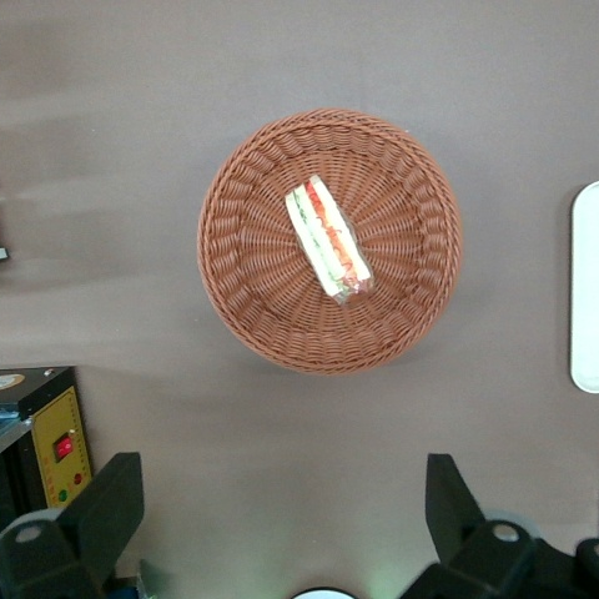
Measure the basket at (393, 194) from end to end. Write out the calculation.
Real size: about 29.2 cm
Opposite edges: (330, 109), (330, 373)
Apparent size = 373 - 109 = 264 px
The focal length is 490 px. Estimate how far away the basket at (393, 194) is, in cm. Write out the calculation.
Depth = focal length * real size / apparent size = 490 * 29.2 / 264 = 54.2 cm
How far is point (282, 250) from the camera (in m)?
0.583
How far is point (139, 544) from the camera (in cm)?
69.3
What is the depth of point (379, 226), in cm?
57.3
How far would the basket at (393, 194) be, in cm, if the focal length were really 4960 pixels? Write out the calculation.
Depth = focal length * real size / apparent size = 4960 * 29.2 / 264 = 548.6 cm
